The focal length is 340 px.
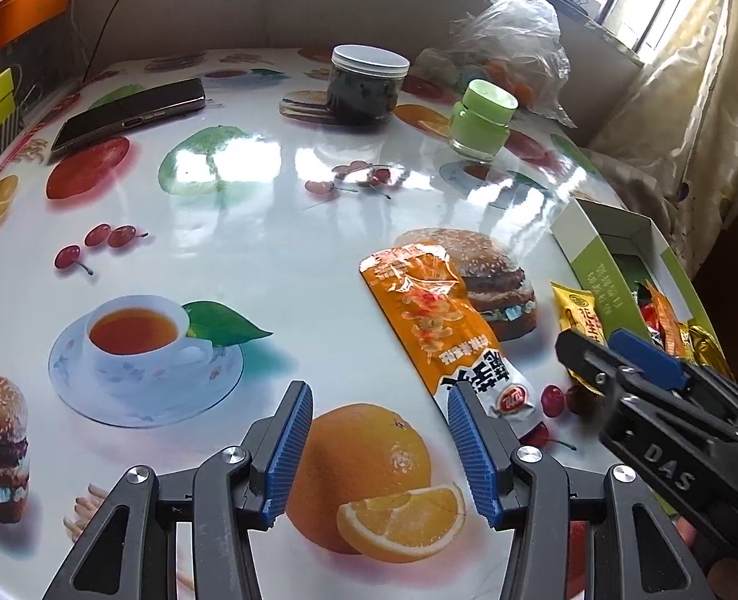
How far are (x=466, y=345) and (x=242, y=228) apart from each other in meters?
0.135

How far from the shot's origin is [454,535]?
0.114m

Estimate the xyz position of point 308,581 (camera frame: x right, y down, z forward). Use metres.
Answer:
(-0.024, 0.108, 0.094)

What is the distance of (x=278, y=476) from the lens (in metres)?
0.074

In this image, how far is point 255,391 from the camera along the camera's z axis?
133mm

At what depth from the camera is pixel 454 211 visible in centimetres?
22.6

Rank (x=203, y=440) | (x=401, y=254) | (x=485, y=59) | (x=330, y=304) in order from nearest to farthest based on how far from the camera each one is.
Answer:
(x=203, y=440) → (x=330, y=304) → (x=401, y=254) → (x=485, y=59)

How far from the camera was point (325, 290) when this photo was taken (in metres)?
0.168

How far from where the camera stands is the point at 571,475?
6.7 cm

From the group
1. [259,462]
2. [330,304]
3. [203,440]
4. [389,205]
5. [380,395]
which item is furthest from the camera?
[389,205]

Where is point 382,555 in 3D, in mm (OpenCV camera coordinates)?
(5, 101, 105)

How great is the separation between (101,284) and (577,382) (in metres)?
0.275

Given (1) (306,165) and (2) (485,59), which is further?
(2) (485,59)

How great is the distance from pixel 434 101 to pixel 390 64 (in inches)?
4.91

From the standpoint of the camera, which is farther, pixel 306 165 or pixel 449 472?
pixel 306 165

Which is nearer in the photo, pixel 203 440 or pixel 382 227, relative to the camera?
pixel 203 440

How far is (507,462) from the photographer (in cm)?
7.1

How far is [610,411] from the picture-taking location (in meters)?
0.088

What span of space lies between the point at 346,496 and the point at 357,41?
1.846ft

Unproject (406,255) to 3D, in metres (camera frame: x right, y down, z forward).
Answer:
(0.021, -0.025, 0.185)

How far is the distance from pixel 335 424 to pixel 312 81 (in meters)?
0.351

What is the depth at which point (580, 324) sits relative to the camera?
0.554ft

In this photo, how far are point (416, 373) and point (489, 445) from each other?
7.5 cm
